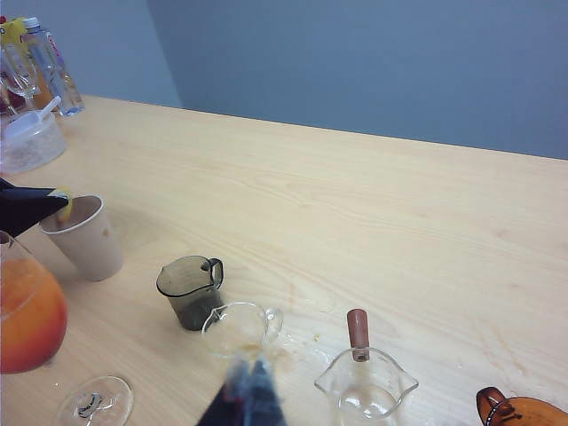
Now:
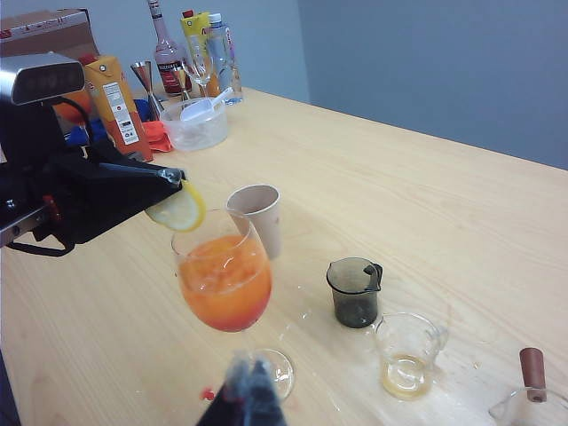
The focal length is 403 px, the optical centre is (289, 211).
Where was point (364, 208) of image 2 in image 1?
[212, 203]
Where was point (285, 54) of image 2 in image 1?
[142, 59]
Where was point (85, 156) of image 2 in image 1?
out of view
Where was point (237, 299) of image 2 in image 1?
[6, 334]
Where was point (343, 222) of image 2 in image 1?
[191, 221]
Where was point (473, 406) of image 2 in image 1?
[313, 380]
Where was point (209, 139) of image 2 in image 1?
[41, 157]
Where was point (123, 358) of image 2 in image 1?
out of view
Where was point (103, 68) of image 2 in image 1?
out of view
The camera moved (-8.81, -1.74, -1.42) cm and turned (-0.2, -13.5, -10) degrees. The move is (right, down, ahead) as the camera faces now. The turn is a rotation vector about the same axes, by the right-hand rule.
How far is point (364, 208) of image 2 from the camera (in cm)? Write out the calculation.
In image 1: (212, 203)
Lens distortion: small
With the camera's turn undone = (212, 203) rotated by (0.2, 13.5, 10) degrees = (310, 197)
Shift in x = 310 − 364 = -54 px
Pixels from centre = 310 − 289 = 21 px
Depth = (focal length × move right − pixels from centre × move ahead) ÷ shift = (403 × (-8.81) − 21 × (-1.42)) ÷ (-54) = (-3550.43 − (-29.82)) ÷ (-54) = -3520.61 ÷ (-54) = 65.2 cm
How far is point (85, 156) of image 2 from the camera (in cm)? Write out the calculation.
In image 1: out of view, so can't triangulate
Depth ≈ 31.0 cm
